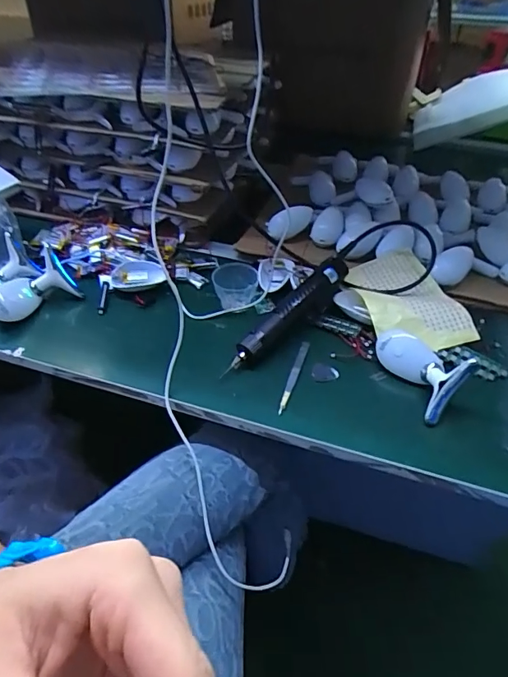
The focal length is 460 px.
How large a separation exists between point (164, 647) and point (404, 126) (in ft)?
4.039

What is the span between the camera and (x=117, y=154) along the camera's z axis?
716mm

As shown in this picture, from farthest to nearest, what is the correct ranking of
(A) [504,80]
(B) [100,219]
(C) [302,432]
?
(A) [504,80]
(B) [100,219]
(C) [302,432]

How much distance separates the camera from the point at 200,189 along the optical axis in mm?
699

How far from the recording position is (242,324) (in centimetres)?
62.4

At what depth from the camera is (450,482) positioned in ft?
1.528

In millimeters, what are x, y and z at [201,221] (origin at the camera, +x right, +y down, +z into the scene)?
(-83, -186, 729)

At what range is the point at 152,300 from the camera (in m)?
0.661

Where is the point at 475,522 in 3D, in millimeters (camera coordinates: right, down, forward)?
(432, 358, 894)

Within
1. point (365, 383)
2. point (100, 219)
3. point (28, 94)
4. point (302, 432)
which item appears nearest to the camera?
point (302, 432)

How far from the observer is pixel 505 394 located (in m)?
0.541

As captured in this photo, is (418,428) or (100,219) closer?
(418,428)

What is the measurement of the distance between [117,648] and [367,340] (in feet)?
1.664

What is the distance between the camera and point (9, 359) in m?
0.579

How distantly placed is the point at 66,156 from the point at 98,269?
0.226 meters

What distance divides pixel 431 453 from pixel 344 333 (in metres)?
0.194

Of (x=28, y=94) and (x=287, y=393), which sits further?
(x=28, y=94)

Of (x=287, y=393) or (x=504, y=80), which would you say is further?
(x=504, y=80)

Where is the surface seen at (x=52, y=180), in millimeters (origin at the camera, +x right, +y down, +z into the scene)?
(-340, -266, 771)

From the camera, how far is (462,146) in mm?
1035

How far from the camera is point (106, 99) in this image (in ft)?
2.188

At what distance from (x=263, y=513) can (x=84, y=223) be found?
0.555m

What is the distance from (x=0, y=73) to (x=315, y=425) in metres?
0.683
